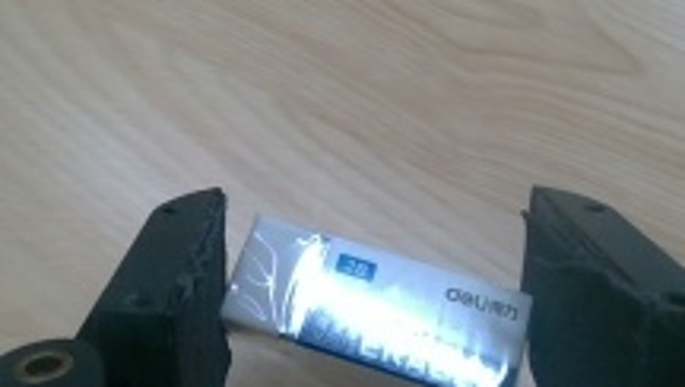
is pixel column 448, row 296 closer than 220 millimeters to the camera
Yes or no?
yes

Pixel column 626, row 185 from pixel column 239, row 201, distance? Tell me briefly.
82 millimeters or so.

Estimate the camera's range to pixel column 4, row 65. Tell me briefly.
Depth: 169 millimeters.

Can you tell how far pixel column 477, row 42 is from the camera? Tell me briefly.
Somewhere near 166 millimeters.

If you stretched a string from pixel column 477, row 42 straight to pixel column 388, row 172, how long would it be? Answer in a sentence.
I get 41 millimeters.

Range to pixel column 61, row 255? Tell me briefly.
Around 144 millimeters.

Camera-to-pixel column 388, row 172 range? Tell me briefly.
151 millimeters from the camera.

